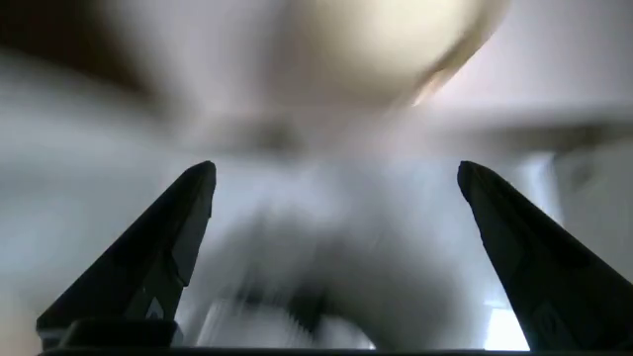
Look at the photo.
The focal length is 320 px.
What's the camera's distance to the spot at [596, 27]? 21.8 cm.
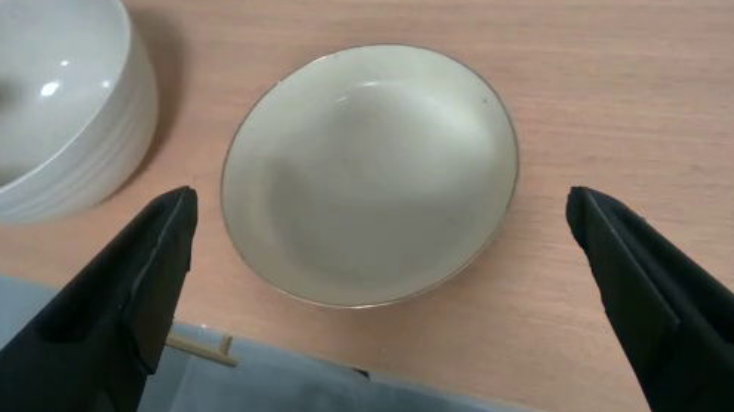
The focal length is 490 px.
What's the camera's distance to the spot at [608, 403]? 19.2 cm.
